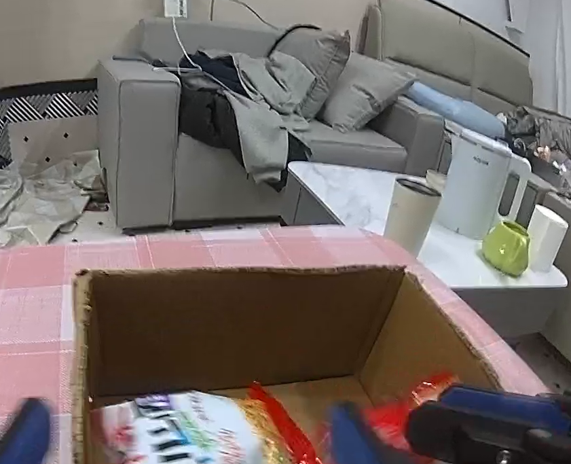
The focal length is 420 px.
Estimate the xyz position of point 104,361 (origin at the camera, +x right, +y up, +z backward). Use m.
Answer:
(-0.106, -0.076, -0.222)

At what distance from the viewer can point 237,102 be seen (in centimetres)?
136.1

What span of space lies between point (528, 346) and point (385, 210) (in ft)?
1.98

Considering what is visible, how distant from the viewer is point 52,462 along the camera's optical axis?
0.643ft

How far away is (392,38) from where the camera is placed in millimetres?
2158

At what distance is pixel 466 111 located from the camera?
1.97 metres

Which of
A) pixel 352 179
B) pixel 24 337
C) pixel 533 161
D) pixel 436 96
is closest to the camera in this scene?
pixel 24 337

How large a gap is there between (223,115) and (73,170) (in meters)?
0.87

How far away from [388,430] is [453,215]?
853 millimetres

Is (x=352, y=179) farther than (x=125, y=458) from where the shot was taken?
Yes

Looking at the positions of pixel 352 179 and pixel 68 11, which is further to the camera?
pixel 68 11

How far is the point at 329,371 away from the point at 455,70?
2691 millimetres

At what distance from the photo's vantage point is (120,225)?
52.44 inches

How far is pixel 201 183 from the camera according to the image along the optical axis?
1.37 m

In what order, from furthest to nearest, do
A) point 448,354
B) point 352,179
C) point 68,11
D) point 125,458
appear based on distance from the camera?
1. point 68,11
2. point 352,179
3. point 448,354
4. point 125,458

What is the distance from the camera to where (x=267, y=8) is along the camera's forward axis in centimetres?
190.9

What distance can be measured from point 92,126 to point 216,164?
84.9 cm

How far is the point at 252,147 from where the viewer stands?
1.32 m

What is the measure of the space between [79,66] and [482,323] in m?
1.87

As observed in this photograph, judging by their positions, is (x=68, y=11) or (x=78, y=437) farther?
(x=68, y=11)

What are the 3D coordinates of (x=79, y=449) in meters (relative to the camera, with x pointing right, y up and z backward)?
(-0.068, -0.074, -0.115)

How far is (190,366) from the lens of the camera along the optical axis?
249 mm

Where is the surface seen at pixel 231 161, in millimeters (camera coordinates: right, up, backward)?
(-172, 236, -1371)
